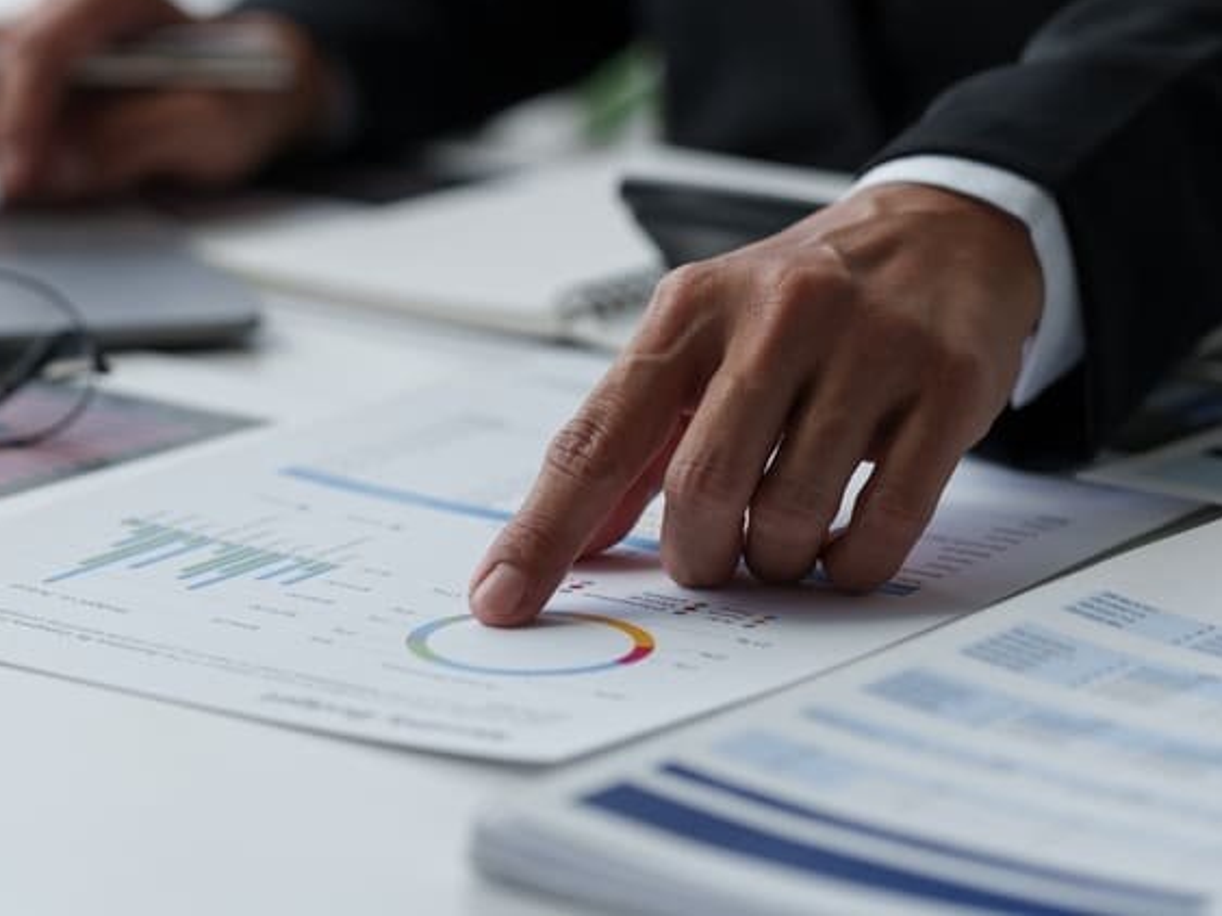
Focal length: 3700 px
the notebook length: 7.5 inches
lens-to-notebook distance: 44.2 inches
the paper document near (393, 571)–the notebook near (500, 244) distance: 11.5 inches
